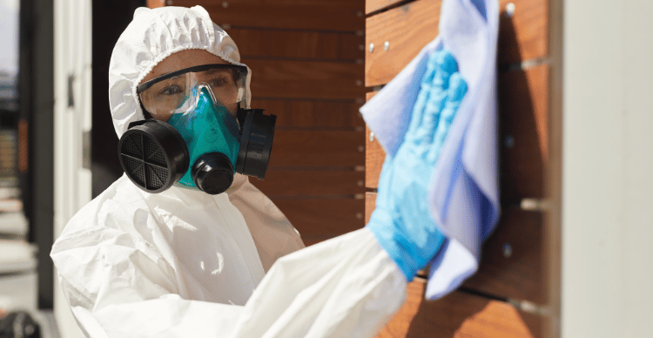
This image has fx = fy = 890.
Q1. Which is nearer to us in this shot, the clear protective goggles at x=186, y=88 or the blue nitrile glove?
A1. Between the clear protective goggles at x=186, y=88 and the blue nitrile glove, the one that comes first in depth is the blue nitrile glove.

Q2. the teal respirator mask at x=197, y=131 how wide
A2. The teal respirator mask at x=197, y=131 is approximately 7.6 inches in width.

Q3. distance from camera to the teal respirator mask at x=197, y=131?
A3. The estimated depth of the teal respirator mask at x=197, y=131 from the camera is 41.6 inches.

